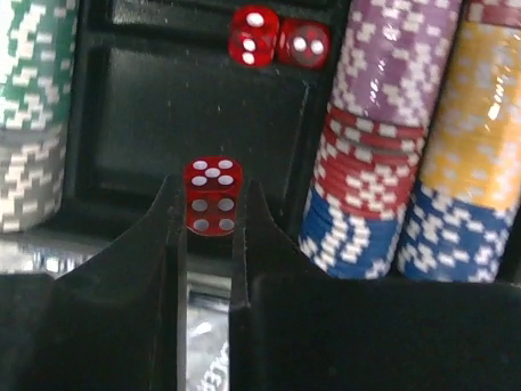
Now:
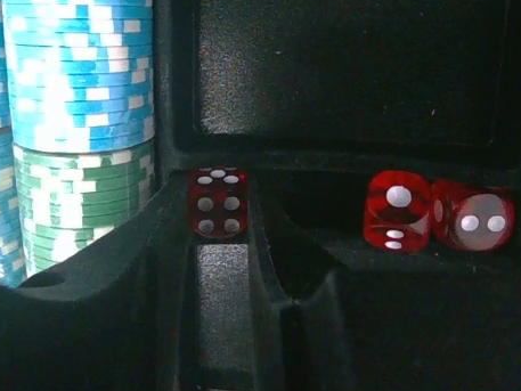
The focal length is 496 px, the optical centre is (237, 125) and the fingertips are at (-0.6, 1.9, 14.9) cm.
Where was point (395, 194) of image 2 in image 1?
[252, 18]
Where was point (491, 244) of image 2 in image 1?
[314, 62]
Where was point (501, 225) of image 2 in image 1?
[320, 49]
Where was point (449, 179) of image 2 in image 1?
[290, 15]
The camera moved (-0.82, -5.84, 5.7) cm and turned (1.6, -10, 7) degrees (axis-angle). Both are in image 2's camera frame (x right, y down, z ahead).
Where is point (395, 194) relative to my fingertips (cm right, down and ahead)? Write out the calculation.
In image 1: (252, 18)
Lens distortion: small
Without the rotation = (252, 18) rotated by (-1.6, 10, -7) degrees = (327, 24)
Disparity in y = 24 − 194 = -170 px
Pixels from centre = 24 − 125 = -101 px
Depth = (focal length × move down − pixels from centre × move ahead) ÷ disparity = (496 × (-5.84) − (-101) × 5.7) ÷ (-170) = (-2896.64 − (-575.7)) ÷ (-170) = -2320.94 ÷ (-170) = 13.7 cm
Right of the camera = (x − centre x) × depth ÷ focal length = (395 − 237) × 13.7 ÷ 496 = 4.4 cm
Down from the camera = (y − centre y) × depth ÷ focal length = (194 − 125) × 13.7 ÷ 496 = 1.9 cm
From the fingertips = (right, down, depth) − fingertips = (4.4, 1.9, 13.7) − (-0.6, 1.9, 14.9) = (5.0, 0.0, -1.2) cm
Would the fingertips close on that exact spot? maybe
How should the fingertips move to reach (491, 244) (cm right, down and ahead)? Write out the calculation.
In image 1: (314, 62)
Lens distortion: small
Without the rotation = (314, 62) rotated by (-1.6, 10, -7) degrees = (398, 59)
Disparity in y = 59 − 244 = -185 px
Pixels from centre = 59 − 125 = -66 px
Depth = (focal length × move down − pixels from centre × move ahead) ÷ disparity = (496 × (-5.84) − (-66) × 5.7) ÷ (-185) = (-2896.64 − (-376.2)) ÷ (-185) = -2520.44 ÷ (-185) = 13.6 cm
Right of the camera = (x − centre x) × depth ÷ focal length = (491 − 237) × 13.6 ÷ 496 = 7.0 cm
Down from the camera = (y − centre y) × depth ÷ focal length = (244 − 125) × 13.6 ÷ 496 = 3.3 cm
From the fingertips = (right, down, depth) − fingertips = (7.0, 3.3, 13.6) − (-0.6, 1.9, 14.9) = (7.6, 1.4, -1.3) cm
Would the fingertips close on that exact spot? no
